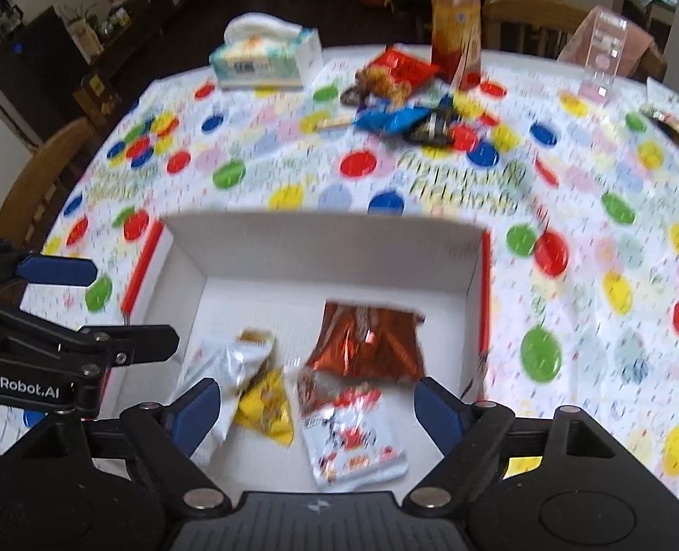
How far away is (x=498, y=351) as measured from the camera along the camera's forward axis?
1.050 feet

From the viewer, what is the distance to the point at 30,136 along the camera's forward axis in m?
1.816

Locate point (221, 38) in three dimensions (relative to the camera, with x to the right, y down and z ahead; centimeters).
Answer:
(-78.9, -165.9, 222.8)

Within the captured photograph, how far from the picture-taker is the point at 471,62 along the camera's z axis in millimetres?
450

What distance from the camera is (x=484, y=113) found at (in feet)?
1.454

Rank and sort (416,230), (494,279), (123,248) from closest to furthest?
(416,230), (494,279), (123,248)

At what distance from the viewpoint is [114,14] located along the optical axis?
208.7 cm

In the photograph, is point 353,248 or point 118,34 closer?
point 353,248

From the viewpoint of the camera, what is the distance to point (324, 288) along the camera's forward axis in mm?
376

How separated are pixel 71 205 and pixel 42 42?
1991mm

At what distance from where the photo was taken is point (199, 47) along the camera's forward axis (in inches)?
87.37

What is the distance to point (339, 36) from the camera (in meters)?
1.935

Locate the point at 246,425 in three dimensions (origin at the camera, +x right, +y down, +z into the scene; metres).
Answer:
(-0.082, 0.133, 0.318)

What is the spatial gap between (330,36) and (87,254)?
2.054 metres

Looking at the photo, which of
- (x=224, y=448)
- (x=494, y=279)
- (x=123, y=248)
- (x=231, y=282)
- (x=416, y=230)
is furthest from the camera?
(x=123, y=248)

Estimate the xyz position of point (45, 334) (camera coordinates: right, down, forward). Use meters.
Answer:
(-0.109, 0.021, 0.112)

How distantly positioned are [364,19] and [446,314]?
2.331 m

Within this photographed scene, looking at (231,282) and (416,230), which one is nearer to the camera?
(416,230)

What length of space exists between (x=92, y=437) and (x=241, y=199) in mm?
406

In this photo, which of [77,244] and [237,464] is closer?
[237,464]

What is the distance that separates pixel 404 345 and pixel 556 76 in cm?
53.4

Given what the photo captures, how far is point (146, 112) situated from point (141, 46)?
2742 mm

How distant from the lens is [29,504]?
0.039 metres
